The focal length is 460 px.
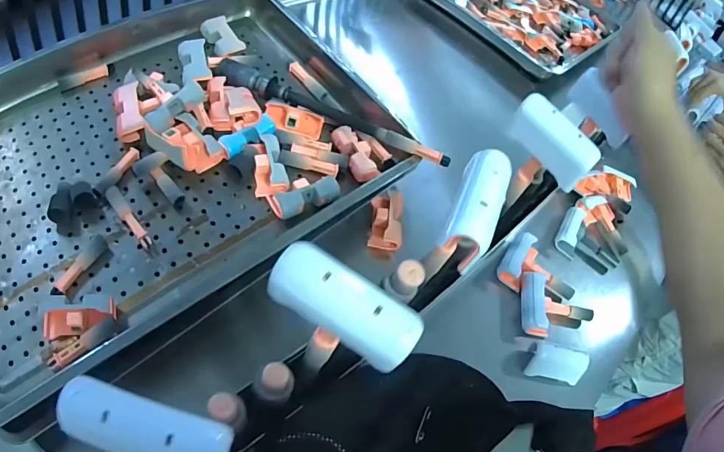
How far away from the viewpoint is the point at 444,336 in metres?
0.526

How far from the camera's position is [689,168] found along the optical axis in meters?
0.280

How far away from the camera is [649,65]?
315 mm

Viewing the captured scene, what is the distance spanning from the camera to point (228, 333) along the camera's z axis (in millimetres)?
472

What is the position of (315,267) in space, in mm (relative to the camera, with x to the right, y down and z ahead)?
(-22, 20, 217)

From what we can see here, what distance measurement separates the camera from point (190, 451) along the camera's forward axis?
0.520 feet

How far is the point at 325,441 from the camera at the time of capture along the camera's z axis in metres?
0.356

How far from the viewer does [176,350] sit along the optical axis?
0.448 meters

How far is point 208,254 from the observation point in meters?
0.443

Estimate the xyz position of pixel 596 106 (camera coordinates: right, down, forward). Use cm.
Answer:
(23.4, -11.6, 40.2)

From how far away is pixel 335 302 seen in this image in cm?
21.2
